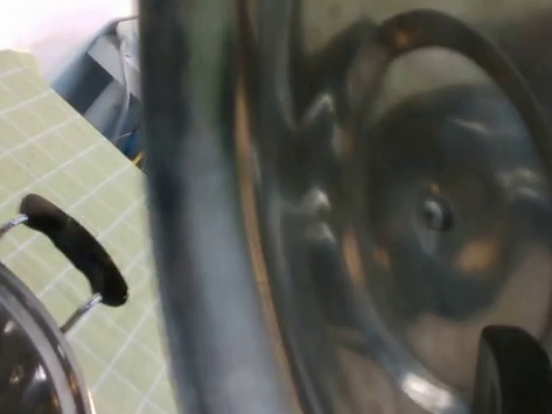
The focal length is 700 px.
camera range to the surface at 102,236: 69.3 cm
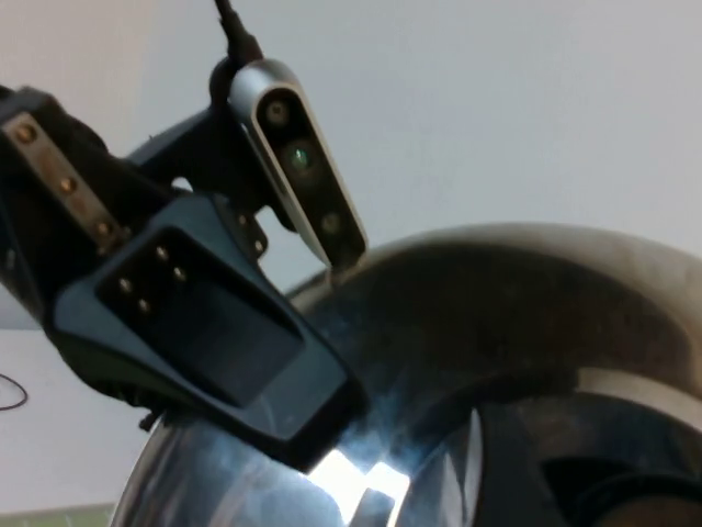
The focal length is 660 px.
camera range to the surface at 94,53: 83.3 cm
